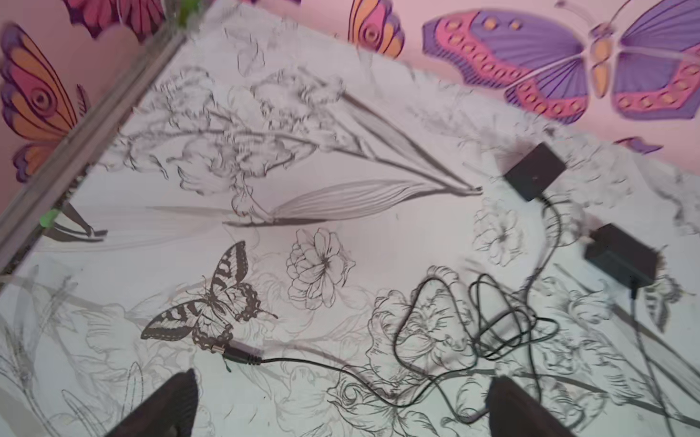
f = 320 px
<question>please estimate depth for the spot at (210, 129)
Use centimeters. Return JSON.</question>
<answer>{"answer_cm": 29.3}</answer>
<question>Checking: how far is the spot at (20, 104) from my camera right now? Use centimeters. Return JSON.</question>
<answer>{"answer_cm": 25.9}</answer>
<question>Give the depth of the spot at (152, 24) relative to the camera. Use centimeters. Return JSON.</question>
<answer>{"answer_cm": 37.6}</answer>
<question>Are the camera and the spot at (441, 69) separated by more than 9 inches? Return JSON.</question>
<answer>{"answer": true}</answer>
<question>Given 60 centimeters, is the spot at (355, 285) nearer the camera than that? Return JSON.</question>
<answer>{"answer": true}</answer>
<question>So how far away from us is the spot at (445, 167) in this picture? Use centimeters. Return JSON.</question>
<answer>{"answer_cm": 33.1}</answer>
